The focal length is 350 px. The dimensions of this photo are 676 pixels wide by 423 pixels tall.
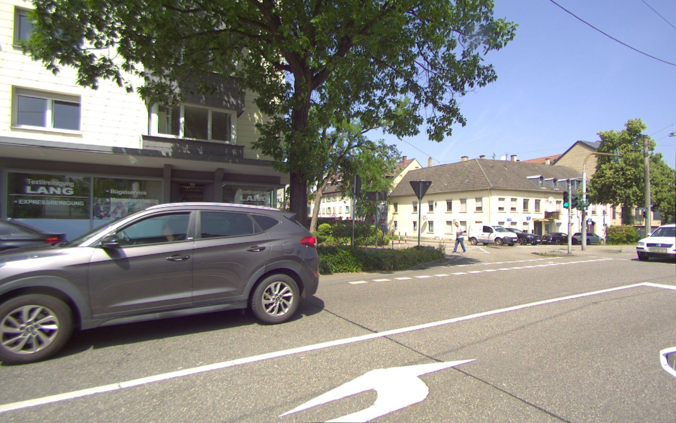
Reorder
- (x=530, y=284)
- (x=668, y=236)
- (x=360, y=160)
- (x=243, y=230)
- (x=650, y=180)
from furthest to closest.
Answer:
(x=650, y=180) > (x=360, y=160) > (x=668, y=236) > (x=530, y=284) > (x=243, y=230)

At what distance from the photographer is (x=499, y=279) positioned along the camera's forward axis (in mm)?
8553

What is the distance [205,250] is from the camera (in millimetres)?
4438

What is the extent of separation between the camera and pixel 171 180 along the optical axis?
1514 cm

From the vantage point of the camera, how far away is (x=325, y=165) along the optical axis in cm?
2939

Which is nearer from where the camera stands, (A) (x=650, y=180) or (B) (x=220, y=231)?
(B) (x=220, y=231)

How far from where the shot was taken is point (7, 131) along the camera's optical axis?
1233 centimetres

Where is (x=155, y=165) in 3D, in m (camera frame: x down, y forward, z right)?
(-1.96, 14.58, -7.79)

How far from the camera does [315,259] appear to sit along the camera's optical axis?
523 centimetres

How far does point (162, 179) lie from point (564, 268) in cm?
1510

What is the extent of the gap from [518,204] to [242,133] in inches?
1536

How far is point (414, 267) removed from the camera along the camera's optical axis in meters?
10.9

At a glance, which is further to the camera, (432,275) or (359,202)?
(359,202)

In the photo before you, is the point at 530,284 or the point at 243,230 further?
the point at 530,284

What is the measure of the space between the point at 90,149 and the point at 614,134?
43.8 meters

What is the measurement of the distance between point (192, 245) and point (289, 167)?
551cm

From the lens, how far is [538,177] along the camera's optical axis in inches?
1828

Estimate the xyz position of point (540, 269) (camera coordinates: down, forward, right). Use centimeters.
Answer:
(157, 1023, 591)

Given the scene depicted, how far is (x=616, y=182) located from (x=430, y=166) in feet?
83.5

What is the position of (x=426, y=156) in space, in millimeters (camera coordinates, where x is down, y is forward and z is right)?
(-9483, 59639, 14776)

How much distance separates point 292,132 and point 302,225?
4508 mm

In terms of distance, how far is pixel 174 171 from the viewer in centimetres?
1495

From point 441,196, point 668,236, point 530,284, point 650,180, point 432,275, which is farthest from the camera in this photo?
point 441,196
